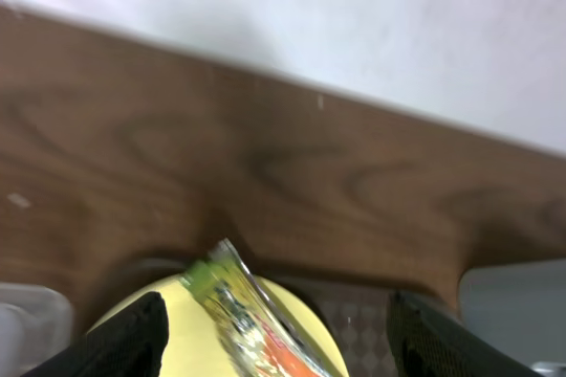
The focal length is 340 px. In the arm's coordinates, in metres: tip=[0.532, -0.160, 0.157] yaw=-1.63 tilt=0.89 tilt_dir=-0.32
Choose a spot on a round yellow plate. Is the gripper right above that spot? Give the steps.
Round yellow plate: at (195, 356)
Going straight down, the gripper lands at: (205, 321)
Gap right in the picture ≈ -0.004 m
Gap up in the picture ≈ -0.021 m
Picture right, in the arm's axes = (cos(yaw), sin(yaw)) = (cos(-1.63), sin(-1.63)) = (-0.059, -0.998)
Picture up, in the arm's axes = (-sin(yaw), cos(yaw)) = (0.998, -0.059)
Move = gap right × picture right + gap up × picture up = -0.004 × (-0.059, -0.998) + (-0.021) × (0.998, -0.059) = (-0.021, 0.005) m
Target = tip + move = (0.532, -0.160) + (-0.021, 0.005) = (0.511, -0.155) m
Length of the move = √((-0.021)² + 0.005²) = 0.022 m
Lined up (within 0.02 m)? 0.022 ≥ 0.02, so no
